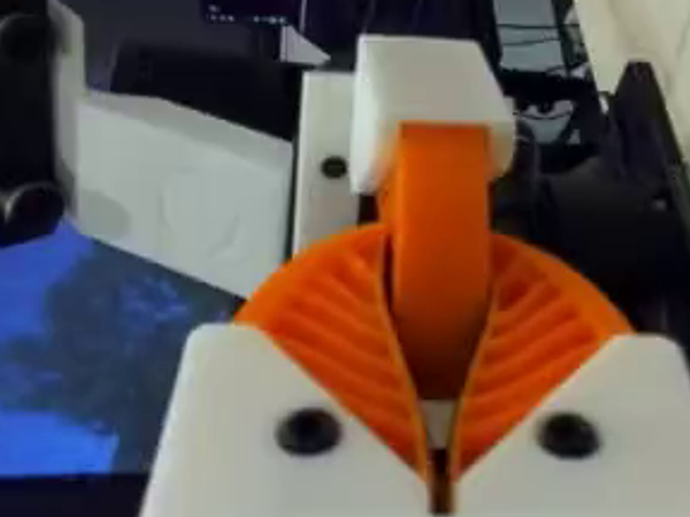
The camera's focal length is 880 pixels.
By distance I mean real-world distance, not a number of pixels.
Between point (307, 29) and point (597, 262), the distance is 35 inches.
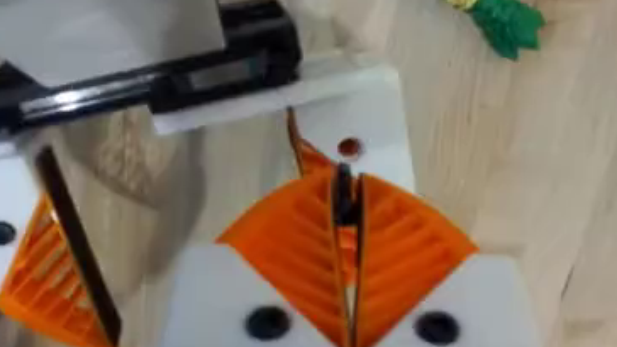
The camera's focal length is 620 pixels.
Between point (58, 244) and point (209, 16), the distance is 5 inches.
